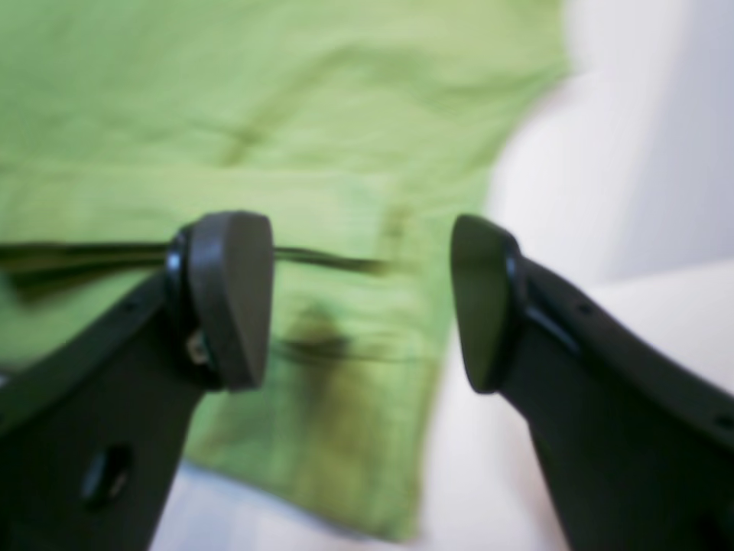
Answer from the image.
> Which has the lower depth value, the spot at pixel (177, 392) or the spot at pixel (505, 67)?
the spot at pixel (177, 392)
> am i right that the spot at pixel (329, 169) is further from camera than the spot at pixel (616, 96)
nope
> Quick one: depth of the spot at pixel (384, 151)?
19.1 cm
